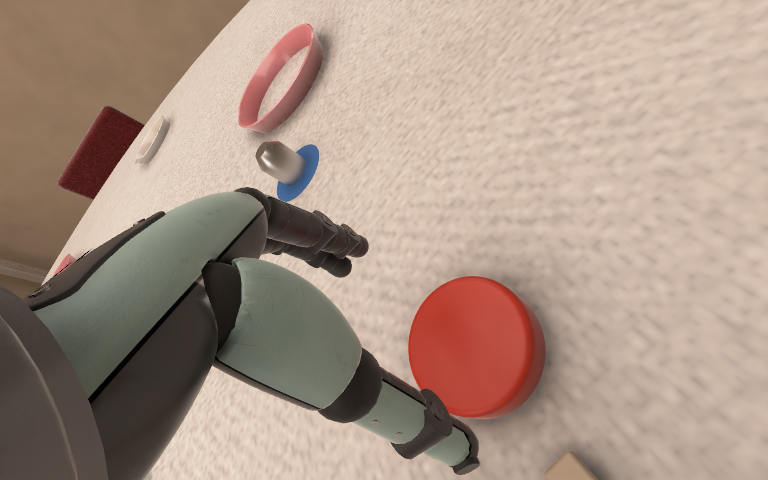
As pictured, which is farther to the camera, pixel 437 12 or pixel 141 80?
pixel 141 80

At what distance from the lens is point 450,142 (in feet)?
0.899

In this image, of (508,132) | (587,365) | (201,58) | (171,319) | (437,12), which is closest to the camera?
(171,319)

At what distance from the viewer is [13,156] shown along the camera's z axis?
3.553 meters

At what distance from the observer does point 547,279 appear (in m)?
0.190

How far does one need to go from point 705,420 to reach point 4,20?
4.689 m

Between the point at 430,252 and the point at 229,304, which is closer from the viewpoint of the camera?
the point at 229,304

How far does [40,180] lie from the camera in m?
3.757

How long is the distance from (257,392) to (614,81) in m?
0.336

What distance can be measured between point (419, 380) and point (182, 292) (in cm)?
15.3

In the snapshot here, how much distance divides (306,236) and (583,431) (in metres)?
0.141

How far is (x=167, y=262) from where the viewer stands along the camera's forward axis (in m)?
0.067

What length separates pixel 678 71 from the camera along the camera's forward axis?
187mm

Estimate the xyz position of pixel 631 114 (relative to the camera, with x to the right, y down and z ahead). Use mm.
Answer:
(130, -66, 194)

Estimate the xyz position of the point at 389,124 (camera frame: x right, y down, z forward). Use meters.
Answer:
(0.005, -0.105, 0.334)

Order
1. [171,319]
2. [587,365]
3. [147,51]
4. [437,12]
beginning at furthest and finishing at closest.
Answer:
[147,51]
[437,12]
[587,365]
[171,319]

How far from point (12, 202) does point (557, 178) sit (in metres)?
5.291

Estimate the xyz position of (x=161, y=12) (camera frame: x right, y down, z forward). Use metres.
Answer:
(-2.032, -2.078, 3.369)

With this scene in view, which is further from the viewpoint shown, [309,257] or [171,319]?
[309,257]

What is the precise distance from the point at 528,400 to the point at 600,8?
9.43 inches

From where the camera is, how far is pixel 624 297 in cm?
16.5

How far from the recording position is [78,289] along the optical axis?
0.186 feet

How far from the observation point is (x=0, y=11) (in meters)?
2.969
